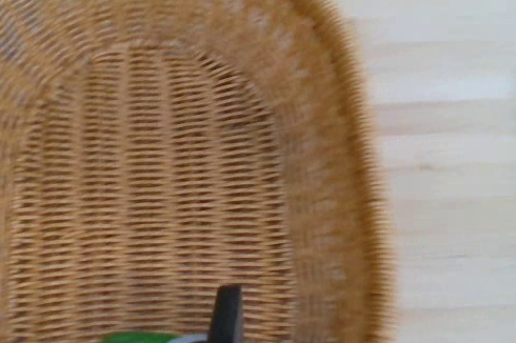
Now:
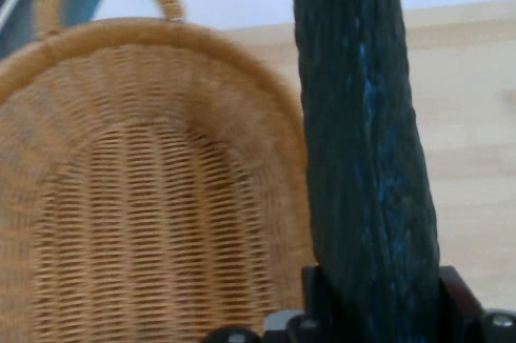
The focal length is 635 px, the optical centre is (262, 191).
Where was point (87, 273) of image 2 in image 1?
[76, 216]
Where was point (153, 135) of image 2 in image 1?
[160, 60]
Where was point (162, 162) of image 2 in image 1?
[169, 93]
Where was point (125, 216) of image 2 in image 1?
[124, 153]
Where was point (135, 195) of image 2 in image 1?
[136, 129]
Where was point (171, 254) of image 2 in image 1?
[174, 200]
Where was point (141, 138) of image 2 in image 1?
[146, 63]
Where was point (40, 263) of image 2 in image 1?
[21, 202]
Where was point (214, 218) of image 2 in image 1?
[226, 161]
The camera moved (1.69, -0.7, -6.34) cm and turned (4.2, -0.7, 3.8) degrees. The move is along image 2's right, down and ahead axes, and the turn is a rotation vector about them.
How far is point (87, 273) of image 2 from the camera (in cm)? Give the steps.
In image 1: (76, 216)
Lens distortion: small
Corrected for the turn = (76, 216) rotated by (-4.2, 0.7, -3.8) degrees = (87, 275)
Parallax in y = 275 - 273 = 2 px, too small to triangulate
Depth ≈ 44.0 cm
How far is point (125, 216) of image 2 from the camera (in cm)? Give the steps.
In image 1: (124, 153)
Lens distortion: small
Corrected for the turn = (124, 153) rotated by (-4.2, 0.7, -3.8) degrees = (132, 209)
Parallax in x = 132 - 125 = 7 px, too small to triangulate
Depth ≈ 45.9 cm
